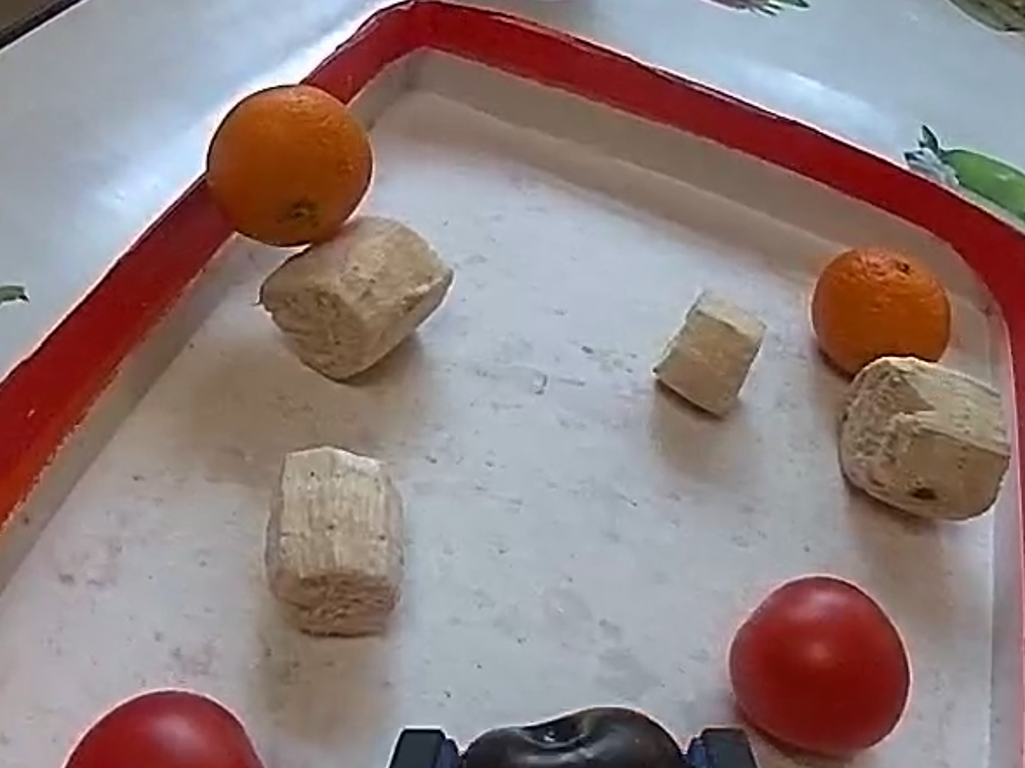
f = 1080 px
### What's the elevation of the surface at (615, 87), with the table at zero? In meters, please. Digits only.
0.022

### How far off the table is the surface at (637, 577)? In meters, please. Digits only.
0.000

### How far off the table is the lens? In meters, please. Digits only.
0.174

